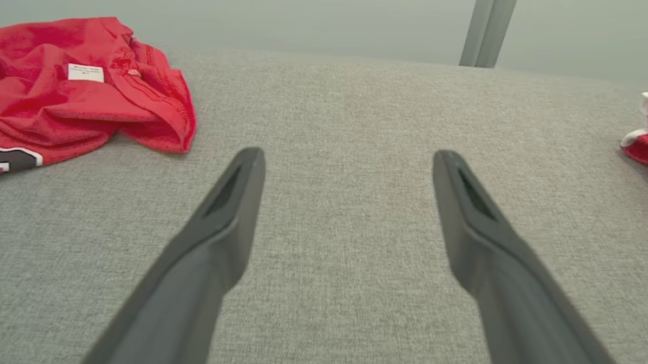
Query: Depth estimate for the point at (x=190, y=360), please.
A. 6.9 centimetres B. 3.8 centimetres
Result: A
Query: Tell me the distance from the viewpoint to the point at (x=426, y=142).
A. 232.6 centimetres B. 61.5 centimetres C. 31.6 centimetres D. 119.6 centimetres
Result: C
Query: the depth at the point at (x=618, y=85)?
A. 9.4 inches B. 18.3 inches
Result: B
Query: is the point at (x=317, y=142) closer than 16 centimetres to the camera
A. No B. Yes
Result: A
